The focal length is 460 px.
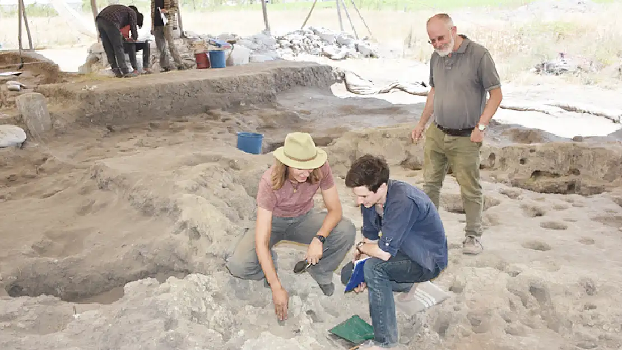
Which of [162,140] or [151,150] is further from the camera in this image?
[162,140]

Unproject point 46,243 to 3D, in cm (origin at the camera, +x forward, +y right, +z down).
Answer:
(325, -187, 49)

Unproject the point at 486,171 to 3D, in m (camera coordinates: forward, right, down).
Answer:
(5.14, 1.96, -0.04)

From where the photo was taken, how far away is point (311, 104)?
891cm

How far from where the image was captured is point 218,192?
11.8ft

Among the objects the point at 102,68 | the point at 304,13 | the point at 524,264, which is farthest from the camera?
the point at 304,13

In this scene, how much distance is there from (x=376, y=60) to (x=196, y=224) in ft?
36.0

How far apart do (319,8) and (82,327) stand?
985 inches

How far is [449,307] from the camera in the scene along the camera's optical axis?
107 inches

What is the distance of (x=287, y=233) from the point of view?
2830 millimetres

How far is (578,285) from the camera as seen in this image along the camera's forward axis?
9.09 ft

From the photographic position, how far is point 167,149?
509 cm

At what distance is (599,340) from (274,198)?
1854mm

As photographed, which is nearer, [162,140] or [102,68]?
[162,140]

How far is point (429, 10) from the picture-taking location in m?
22.0

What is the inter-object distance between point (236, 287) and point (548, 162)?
3780 mm

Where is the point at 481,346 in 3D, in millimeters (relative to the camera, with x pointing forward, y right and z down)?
(2396, 886, 893)

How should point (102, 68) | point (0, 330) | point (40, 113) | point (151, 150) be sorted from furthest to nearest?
point (102, 68)
point (40, 113)
point (151, 150)
point (0, 330)

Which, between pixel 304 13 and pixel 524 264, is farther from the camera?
pixel 304 13

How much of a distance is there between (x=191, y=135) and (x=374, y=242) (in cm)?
435

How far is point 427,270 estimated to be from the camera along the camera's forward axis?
243cm

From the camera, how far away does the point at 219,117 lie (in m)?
7.25

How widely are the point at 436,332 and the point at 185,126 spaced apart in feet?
17.0
